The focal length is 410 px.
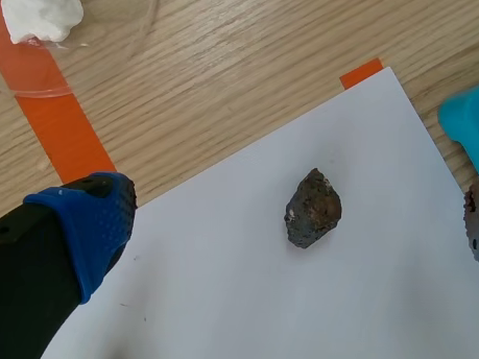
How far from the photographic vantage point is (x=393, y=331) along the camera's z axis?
16.0 cm

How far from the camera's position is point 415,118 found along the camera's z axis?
0.554 ft

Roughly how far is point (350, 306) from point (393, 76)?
0.097m

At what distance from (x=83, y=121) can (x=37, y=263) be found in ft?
0.320

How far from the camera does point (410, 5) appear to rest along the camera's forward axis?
0.174 m

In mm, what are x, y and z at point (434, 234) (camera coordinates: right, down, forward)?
(81, 23, 164)

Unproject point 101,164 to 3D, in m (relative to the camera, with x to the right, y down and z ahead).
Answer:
(-0.054, -0.006, 0.164)

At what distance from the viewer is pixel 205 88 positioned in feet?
0.552

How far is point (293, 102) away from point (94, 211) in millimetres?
100

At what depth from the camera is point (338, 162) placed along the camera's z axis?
0.545 ft

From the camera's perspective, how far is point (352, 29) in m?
0.172

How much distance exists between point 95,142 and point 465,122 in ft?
0.477

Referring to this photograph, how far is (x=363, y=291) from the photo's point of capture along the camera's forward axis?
0.161 meters

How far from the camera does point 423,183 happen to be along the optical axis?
16.6 centimetres

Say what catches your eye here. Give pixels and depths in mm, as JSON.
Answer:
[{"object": "dark rock", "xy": [313, 207], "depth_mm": 144}]
